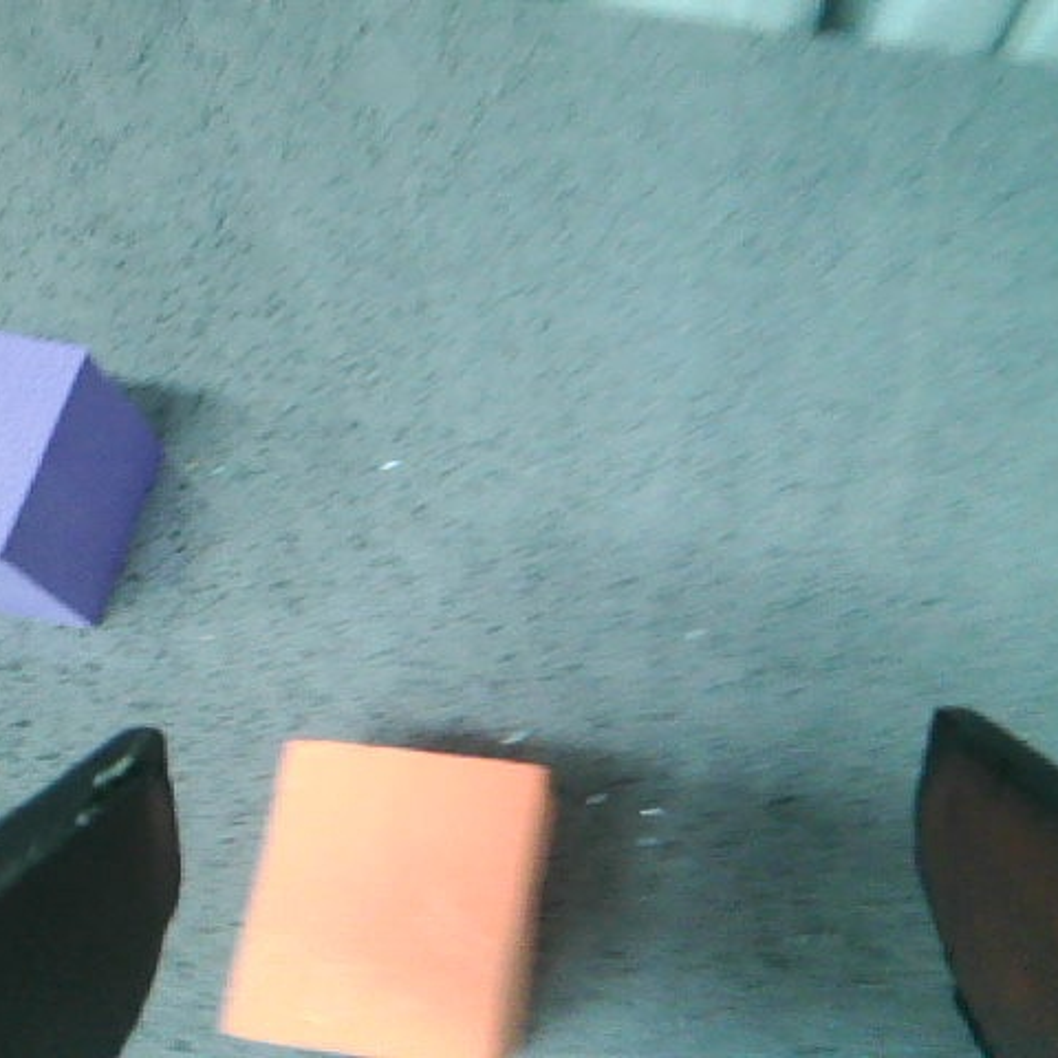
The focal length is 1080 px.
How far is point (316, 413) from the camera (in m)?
0.348
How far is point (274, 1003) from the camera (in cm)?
22.3
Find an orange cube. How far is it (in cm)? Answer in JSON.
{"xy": [386, 946], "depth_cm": 22.7}
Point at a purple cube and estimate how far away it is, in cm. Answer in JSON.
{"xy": [1, 461], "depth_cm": 27.4}
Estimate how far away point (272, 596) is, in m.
0.323
